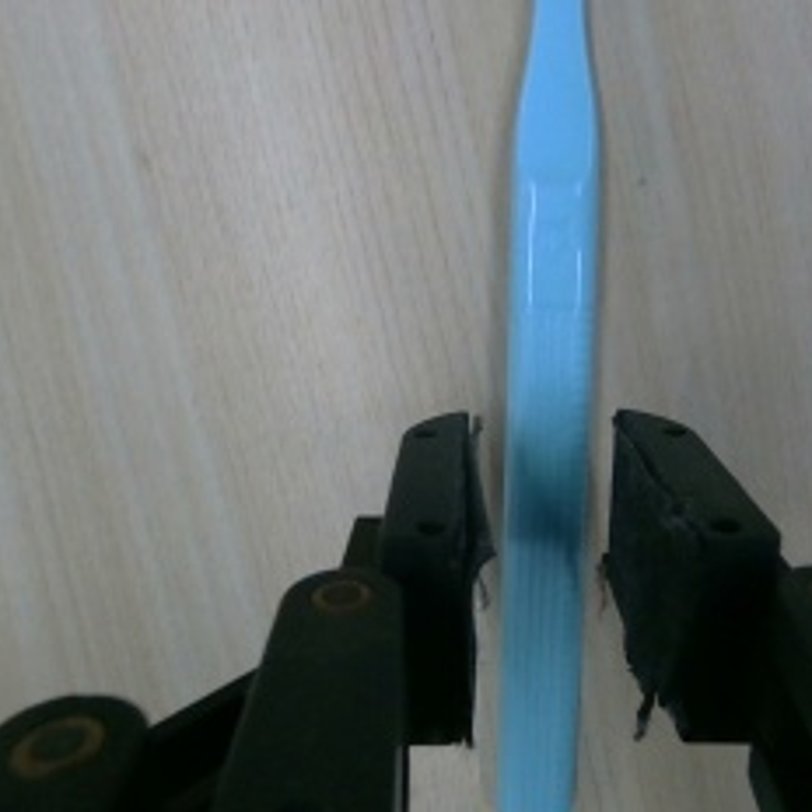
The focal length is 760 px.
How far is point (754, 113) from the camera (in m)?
0.11
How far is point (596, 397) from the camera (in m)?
0.12
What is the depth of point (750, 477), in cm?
11.5
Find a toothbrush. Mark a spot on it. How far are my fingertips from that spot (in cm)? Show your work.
Where the fingertips would meet: at (551, 463), depth ≈ 11.2 cm
Toothbrush: at (551, 260), depth ≈ 11.1 cm
Forward = object depth - fingertip depth = 11.1 - 11.2 = -0.1 cm
Right of the fingertips ≈ 0.0 cm
Down from the fingertips ≈ -3.0 cm
Distance = sqrt(forward^2 + right^2 + down^2) = sqrt((-0.1)^2 + 0.0^2 + (-3.0)^2) = 3.0 cm
